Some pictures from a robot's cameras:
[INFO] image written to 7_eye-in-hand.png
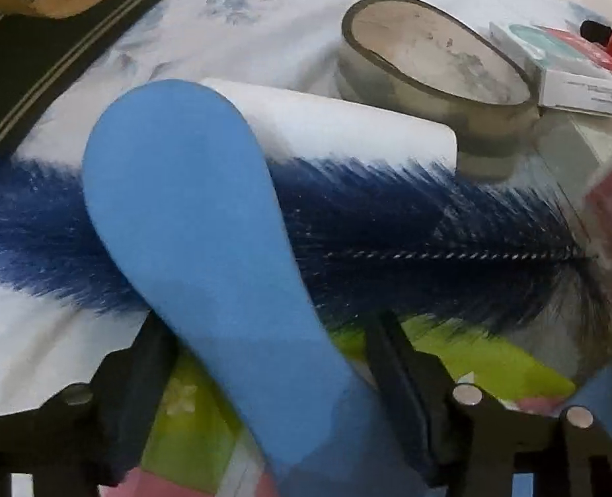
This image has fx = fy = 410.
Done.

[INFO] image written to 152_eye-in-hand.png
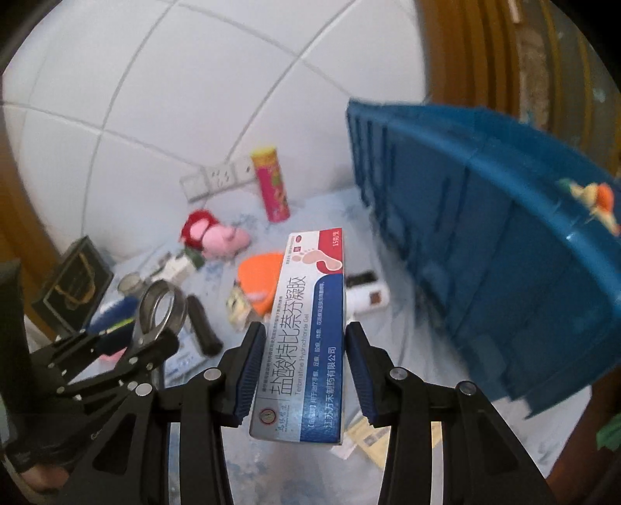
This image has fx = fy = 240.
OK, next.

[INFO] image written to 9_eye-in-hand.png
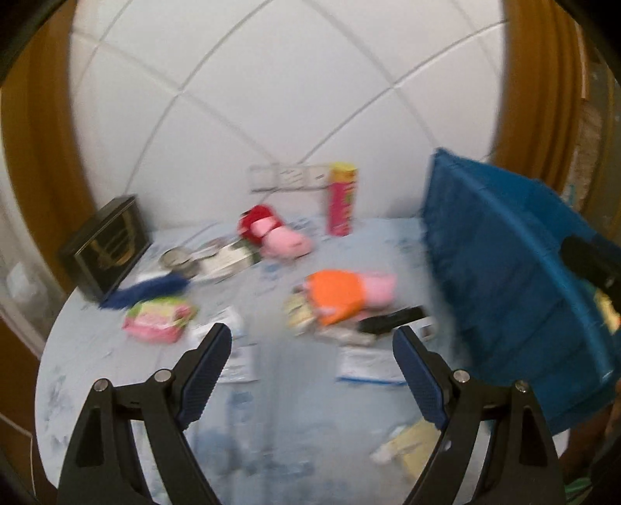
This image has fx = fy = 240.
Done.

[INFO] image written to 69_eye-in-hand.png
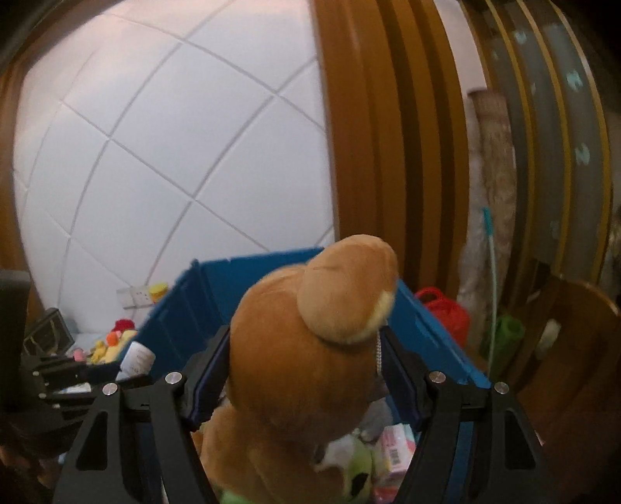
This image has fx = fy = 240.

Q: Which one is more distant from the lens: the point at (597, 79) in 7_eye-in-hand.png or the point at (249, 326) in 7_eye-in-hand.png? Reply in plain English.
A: The point at (597, 79) in 7_eye-in-hand.png sits farther back.
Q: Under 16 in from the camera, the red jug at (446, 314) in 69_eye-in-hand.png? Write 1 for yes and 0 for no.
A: 0
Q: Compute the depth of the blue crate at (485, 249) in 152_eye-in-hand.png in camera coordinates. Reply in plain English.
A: Maybe 6.6 in.
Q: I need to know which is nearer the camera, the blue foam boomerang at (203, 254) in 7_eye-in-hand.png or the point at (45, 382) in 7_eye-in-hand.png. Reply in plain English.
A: The blue foam boomerang at (203, 254) in 7_eye-in-hand.png, by the look of it.
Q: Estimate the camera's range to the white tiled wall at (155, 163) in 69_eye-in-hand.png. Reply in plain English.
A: About 23.9 in.
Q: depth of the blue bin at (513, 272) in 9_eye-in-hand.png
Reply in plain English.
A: About 9.2 in from the camera.
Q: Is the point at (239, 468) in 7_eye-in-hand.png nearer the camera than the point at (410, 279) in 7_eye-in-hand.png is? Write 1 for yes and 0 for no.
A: 1
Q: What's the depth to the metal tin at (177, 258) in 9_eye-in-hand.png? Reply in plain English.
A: The camera is 21.0 in from the metal tin at (177, 258) in 9_eye-in-hand.png.
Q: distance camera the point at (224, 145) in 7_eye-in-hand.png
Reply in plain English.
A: It's about 3.8 in away.
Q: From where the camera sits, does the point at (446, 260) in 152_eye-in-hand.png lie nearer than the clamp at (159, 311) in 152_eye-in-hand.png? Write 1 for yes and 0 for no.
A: 0
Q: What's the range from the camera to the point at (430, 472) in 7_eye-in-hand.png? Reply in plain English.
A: I'd estimate 2.7 in.
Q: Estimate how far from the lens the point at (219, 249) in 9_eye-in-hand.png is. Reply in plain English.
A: It's about 22.6 in away.
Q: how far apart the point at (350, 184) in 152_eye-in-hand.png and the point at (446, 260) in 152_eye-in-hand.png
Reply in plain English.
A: I'd say 23.6 in.
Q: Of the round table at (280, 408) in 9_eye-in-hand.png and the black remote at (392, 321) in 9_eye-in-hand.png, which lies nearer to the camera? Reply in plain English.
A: The round table, I think.
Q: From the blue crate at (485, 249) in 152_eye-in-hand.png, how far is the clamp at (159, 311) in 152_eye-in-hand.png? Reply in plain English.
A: Approximately 11.9 in.
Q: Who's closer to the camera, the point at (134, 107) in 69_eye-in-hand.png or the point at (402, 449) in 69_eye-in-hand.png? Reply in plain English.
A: That would be the point at (402, 449) in 69_eye-in-hand.png.
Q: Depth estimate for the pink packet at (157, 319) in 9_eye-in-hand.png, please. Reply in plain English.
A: The pink packet at (157, 319) in 9_eye-in-hand.png sits about 16.2 in away.
